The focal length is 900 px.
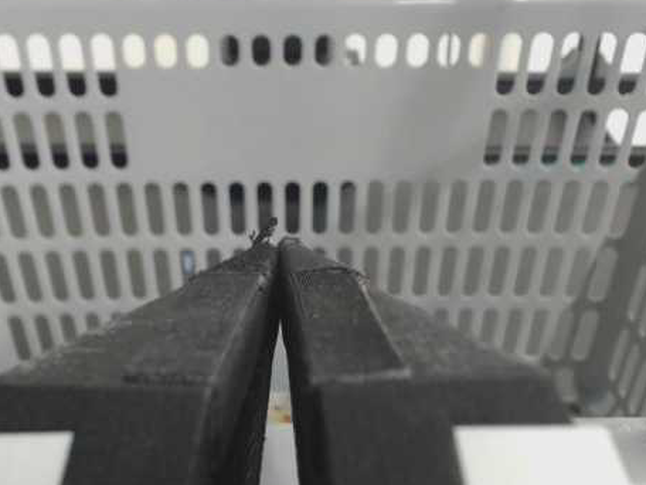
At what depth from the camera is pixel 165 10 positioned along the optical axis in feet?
1.226

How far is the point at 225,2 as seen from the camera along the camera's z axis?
37.5 cm

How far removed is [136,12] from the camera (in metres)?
0.373

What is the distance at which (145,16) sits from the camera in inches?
14.76

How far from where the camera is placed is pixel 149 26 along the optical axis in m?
0.379
